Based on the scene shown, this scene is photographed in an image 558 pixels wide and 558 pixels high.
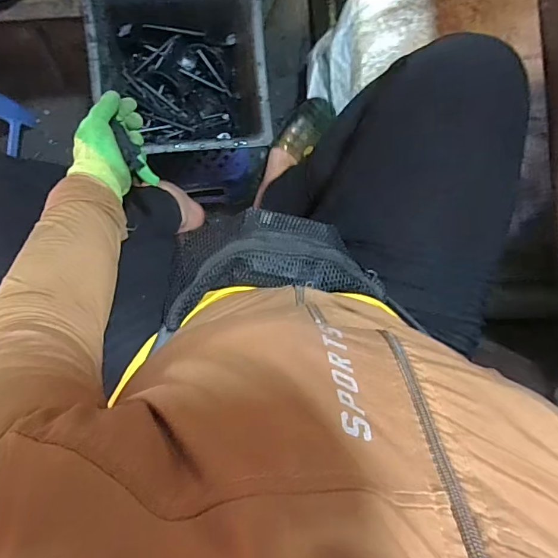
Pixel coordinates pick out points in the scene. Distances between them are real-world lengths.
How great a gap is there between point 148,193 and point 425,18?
0.562 m

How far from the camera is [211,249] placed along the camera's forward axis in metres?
0.407

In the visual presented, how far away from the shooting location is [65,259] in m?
0.358

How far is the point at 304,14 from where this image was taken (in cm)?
112.9

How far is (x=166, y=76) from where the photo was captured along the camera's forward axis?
688mm

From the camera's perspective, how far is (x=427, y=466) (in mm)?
183

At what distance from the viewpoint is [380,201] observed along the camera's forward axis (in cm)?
50.2

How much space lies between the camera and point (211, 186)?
2.765 feet

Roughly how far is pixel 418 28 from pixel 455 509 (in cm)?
83.3

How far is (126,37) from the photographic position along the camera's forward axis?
2.205 feet

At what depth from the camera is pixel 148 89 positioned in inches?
26.92

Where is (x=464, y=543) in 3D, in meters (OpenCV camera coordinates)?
(0.057, 0.084, 0.158)

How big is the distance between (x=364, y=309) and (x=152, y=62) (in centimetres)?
57.0

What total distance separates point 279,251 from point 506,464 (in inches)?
9.04

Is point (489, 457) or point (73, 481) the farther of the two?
point (489, 457)

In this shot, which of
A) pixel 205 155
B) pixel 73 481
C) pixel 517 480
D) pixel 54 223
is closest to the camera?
pixel 73 481

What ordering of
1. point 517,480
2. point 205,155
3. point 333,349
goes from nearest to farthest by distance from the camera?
point 517,480, point 333,349, point 205,155

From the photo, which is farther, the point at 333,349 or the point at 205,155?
the point at 205,155

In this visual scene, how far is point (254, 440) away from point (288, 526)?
2.9 centimetres

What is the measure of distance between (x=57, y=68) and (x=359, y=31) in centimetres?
66.4

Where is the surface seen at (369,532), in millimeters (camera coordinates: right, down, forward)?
(25, 76, 145)

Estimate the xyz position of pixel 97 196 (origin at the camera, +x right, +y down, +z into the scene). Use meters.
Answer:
(-0.189, -0.085, 0.439)

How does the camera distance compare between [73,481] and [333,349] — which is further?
[333,349]
